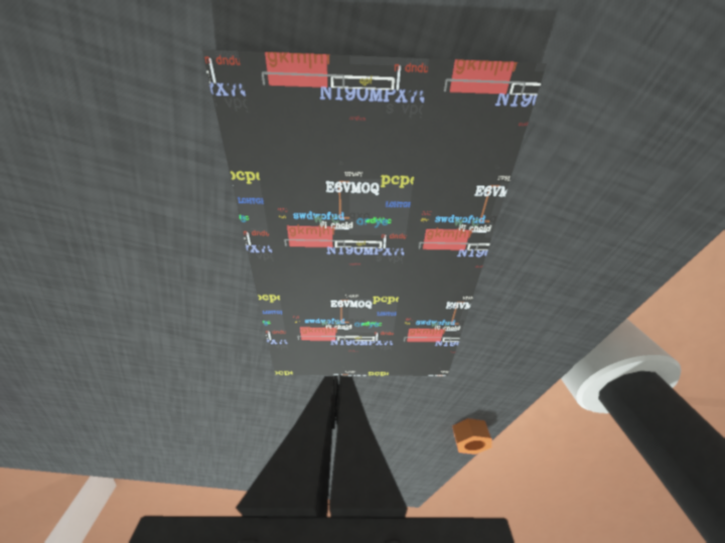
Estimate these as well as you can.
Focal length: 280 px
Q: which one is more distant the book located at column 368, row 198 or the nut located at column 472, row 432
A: Of the book located at column 368, row 198 and the nut located at column 472, row 432, the more remote from the camera is the nut.
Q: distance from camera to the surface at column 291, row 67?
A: In this image, the depth of the surface at column 291, row 67 is roughly 130 mm.
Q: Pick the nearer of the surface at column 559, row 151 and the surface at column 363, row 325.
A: In the depth comparison of the surface at column 559, row 151 and the surface at column 363, row 325, the closer one is the surface at column 559, row 151.
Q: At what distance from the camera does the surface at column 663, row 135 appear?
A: The range from the camera to the surface at column 663, row 135 is 163 mm.
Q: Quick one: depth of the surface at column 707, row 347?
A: The surface at column 707, row 347 lies at roughly 1176 mm from the camera.
